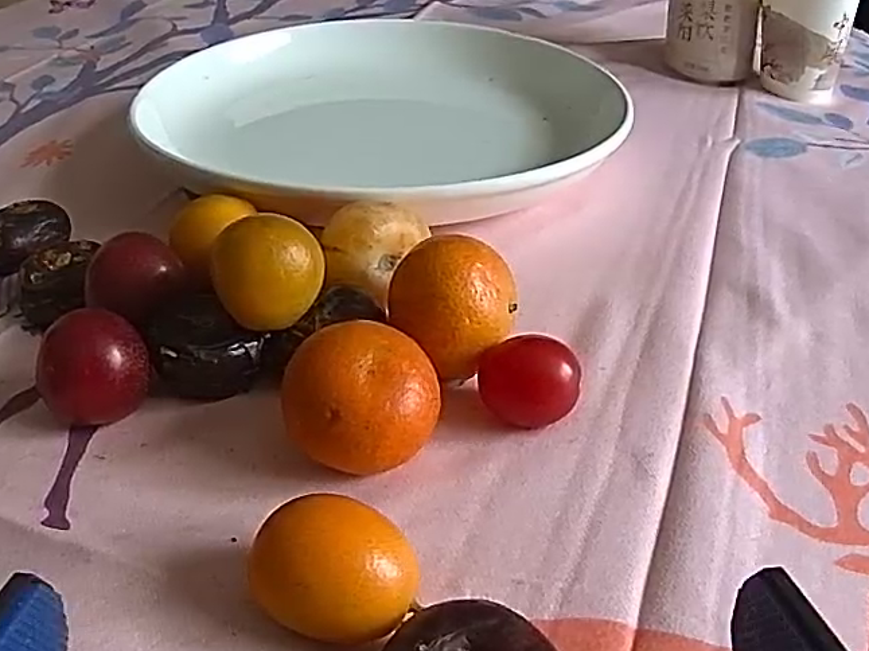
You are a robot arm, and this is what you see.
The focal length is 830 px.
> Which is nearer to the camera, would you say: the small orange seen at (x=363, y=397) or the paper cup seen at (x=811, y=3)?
the small orange
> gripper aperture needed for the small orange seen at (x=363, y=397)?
around 4.4 centimeters
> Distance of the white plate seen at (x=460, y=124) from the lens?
around 44.0 centimeters
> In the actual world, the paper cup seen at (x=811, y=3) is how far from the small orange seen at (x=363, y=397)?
around 41.6 centimeters
